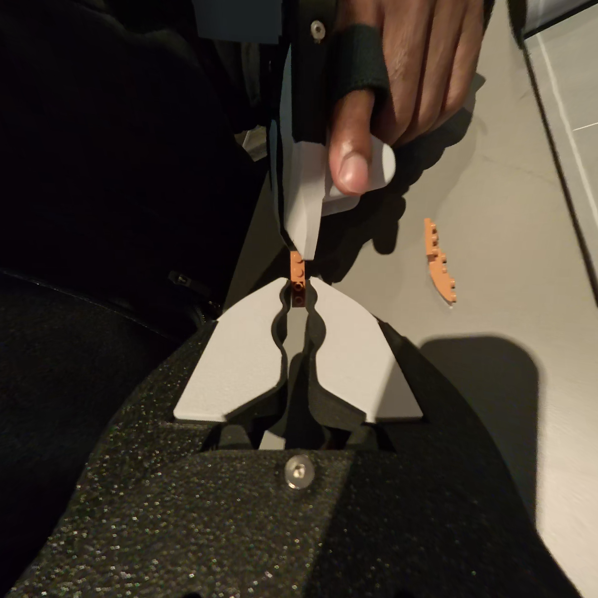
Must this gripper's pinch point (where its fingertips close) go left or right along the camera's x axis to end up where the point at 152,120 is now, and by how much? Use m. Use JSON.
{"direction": "left", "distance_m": 0.110}

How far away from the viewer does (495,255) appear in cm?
13.0

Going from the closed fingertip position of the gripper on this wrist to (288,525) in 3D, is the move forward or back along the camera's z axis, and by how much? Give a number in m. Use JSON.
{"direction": "back", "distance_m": 0.101}

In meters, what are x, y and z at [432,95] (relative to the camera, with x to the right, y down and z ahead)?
(0.070, -0.107, 0.132)

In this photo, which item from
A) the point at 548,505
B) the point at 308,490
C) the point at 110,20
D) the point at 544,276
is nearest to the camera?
the point at 308,490

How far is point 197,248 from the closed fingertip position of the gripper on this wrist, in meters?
0.12

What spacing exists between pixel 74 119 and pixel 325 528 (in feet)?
0.77

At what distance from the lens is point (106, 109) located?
16.7cm

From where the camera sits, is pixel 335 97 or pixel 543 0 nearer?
pixel 335 97

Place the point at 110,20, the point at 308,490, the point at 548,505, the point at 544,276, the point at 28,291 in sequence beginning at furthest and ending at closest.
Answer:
the point at 110,20 > the point at 28,291 > the point at 544,276 > the point at 548,505 > the point at 308,490

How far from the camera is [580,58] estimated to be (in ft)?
0.46

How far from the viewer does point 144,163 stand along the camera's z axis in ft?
0.60

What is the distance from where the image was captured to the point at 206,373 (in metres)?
0.07

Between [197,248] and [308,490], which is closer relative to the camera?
[308,490]

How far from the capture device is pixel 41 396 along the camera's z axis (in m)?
0.14

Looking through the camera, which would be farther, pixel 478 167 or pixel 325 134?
pixel 478 167

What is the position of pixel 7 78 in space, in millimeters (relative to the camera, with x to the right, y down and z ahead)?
(-157, -119, 135)

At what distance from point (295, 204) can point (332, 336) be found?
0.07 metres

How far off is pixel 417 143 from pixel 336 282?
4.70 inches

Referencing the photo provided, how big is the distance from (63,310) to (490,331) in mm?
233

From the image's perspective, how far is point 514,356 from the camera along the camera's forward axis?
0.11m

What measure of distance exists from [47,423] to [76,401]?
15mm

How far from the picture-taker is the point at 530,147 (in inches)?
5.51

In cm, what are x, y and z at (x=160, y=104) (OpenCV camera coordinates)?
(-10.7, -15.0, 19.3)

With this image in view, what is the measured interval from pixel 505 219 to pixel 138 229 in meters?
0.23

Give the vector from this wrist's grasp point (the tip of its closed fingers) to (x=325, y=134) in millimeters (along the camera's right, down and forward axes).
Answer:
(12, -64, -32)

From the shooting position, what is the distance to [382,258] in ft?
0.54
